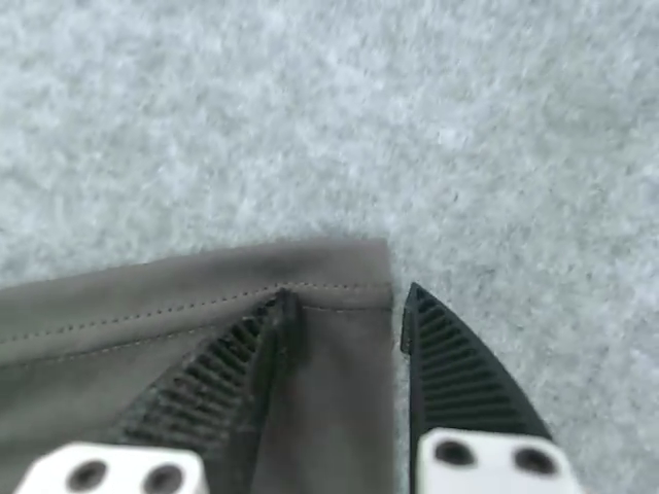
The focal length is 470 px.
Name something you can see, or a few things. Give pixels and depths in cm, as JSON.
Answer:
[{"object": "shirt", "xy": [155, 310], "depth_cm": 11.4}]

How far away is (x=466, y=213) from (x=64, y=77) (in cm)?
10.7

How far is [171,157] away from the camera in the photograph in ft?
0.380

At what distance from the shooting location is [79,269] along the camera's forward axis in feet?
0.370

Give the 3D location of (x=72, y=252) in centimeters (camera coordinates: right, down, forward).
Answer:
(-6.0, 0.3, 11.3)

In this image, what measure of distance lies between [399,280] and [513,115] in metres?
0.056

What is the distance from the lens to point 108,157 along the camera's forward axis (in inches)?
4.46

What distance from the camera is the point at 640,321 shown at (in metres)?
0.139

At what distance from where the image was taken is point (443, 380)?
0.095 m

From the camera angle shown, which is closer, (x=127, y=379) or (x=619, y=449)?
(x=127, y=379)

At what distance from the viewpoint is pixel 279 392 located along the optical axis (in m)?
0.121

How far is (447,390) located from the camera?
3.62 inches

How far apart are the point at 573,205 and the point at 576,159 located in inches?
0.52

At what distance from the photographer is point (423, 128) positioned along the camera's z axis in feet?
0.413

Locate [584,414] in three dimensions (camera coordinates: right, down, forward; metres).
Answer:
(0.076, 0.051, 0.137)

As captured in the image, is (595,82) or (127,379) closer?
(127,379)

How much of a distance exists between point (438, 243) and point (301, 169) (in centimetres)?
4.2
